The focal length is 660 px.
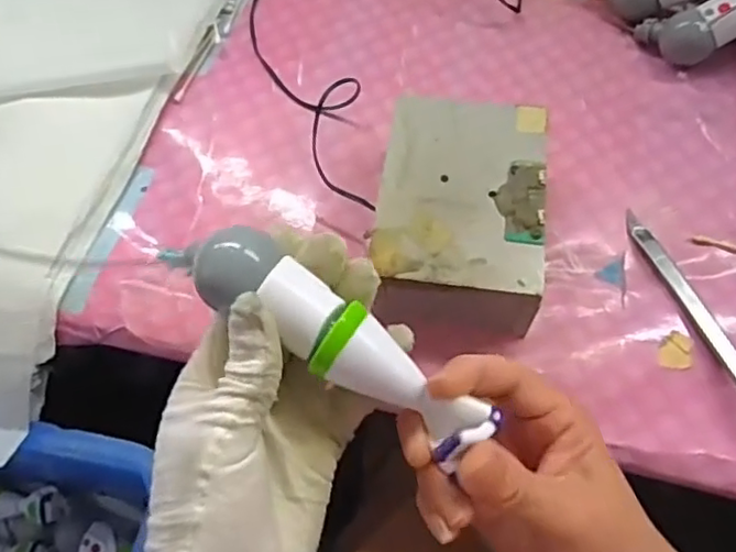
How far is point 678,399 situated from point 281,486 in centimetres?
22.6

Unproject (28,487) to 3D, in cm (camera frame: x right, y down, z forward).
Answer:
(-30.3, 18.4, 60.7)

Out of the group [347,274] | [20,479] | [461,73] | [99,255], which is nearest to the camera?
[347,274]

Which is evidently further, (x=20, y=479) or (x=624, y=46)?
(x=20, y=479)

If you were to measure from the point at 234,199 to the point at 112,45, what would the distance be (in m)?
0.179

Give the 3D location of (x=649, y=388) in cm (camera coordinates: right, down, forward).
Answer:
(15.4, 6.0, 37.3)

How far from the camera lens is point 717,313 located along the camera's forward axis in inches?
15.20

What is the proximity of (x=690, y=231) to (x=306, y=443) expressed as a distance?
27.6 cm

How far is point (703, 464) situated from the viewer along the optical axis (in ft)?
1.179

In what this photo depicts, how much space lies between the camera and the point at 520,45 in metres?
0.477

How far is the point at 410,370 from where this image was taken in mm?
267

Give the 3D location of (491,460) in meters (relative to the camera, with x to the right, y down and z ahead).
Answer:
(0.046, 0.068, 0.259)

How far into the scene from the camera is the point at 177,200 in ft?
1.409

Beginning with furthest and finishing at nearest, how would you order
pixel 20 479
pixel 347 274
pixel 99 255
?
pixel 20 479 > pixel 99 255 > pixel 347 274

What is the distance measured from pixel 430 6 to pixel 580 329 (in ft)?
0.891

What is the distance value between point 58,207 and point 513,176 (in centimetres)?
28.7

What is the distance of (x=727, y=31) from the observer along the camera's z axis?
43.5cm

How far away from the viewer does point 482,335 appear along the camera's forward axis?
0.382 metres

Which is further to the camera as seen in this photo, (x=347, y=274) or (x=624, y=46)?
(x=624, y=46)

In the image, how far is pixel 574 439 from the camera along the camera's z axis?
0.936ft

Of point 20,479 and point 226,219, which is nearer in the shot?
point 226,219

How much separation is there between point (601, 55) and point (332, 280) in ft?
1.000

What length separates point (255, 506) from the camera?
0.250 meters
